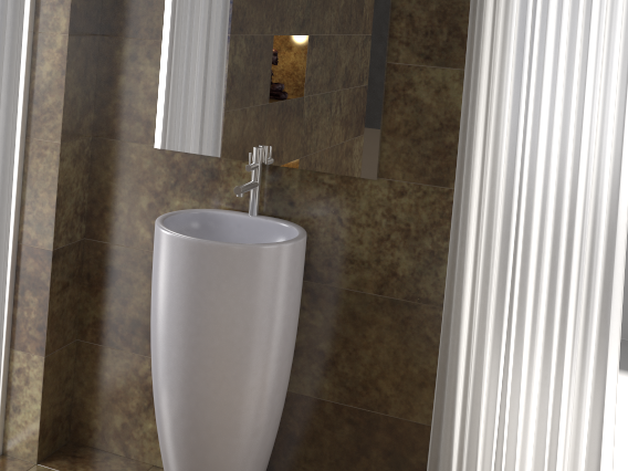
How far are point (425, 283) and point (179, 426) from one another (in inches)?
32.8

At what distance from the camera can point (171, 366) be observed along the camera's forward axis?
287 cm

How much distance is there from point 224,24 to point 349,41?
43 centimetres

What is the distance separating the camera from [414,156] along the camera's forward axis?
2963mm

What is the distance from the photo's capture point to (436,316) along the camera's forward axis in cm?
304

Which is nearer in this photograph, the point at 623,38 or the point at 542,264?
the point at 623,38

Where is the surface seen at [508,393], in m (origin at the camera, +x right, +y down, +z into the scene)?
(0.55, 0.43, 3.01)

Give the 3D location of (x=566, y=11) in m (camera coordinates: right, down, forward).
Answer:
(0.73, -0.63, 2.74)

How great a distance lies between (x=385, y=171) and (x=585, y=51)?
2.26 ft

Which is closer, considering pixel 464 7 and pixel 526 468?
pixel 464 7

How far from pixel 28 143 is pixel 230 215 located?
72 cm

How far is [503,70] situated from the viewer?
2.79 meters

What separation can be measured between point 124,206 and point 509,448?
1.41 m

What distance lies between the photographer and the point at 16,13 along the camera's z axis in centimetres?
265

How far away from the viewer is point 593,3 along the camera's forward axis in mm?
2713

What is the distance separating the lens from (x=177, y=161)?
321cm

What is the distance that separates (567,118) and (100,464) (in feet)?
6.26

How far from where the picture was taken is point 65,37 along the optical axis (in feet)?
9.95

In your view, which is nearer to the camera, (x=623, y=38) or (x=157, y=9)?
(x=623, y=38)

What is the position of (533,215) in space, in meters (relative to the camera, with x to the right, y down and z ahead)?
(0.63, -0.07, 2.88)

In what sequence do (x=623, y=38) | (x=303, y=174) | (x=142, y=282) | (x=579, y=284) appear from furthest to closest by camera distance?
(x=142, y=282) > (x=303, y=174) > (x=579, y=284) > (x=623, y=38)

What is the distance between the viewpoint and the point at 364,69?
2.95 metres

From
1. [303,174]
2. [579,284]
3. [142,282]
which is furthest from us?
[142,282]
